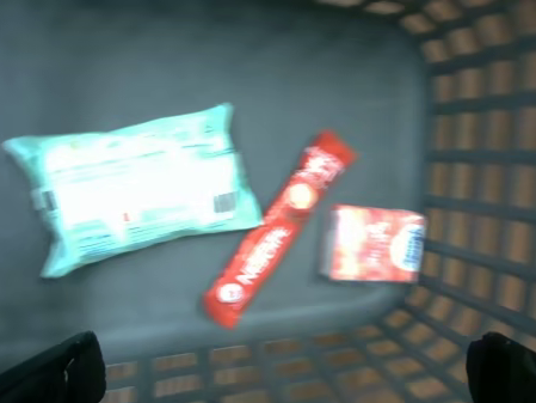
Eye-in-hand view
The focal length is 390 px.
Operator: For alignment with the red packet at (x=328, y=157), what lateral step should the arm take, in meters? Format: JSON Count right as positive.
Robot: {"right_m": 0.027}
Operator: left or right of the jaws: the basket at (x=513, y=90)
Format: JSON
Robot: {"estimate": "right"}
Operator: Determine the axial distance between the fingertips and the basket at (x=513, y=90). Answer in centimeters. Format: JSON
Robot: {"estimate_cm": 17.9}
